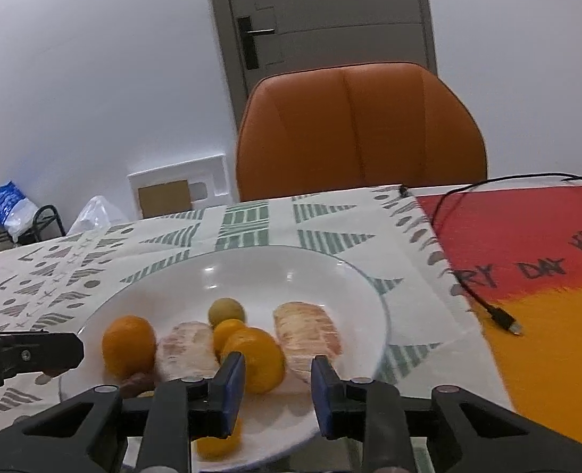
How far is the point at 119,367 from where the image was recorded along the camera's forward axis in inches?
8.92

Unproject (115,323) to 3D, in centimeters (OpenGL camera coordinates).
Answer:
(-11.7, -5.6, -24.1)

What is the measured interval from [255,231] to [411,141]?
1.490ft

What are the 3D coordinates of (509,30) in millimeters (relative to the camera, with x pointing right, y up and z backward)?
(641, 615, -924)

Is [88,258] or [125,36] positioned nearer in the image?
[88,258]

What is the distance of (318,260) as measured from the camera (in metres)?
0.286

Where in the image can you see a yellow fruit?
(215, 446)

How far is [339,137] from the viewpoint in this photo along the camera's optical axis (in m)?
0.750

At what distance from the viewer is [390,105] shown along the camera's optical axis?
737 mm

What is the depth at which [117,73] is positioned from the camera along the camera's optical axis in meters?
1.537

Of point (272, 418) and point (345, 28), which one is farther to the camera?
point (345, 28)

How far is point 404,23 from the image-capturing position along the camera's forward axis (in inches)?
57.45

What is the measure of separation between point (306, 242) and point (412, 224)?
105mm

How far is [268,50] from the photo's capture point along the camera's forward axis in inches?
59.90

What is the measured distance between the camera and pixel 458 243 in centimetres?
36.5

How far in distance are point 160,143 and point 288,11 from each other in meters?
0.795

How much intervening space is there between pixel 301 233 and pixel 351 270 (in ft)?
0.486

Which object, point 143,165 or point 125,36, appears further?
point 143,165
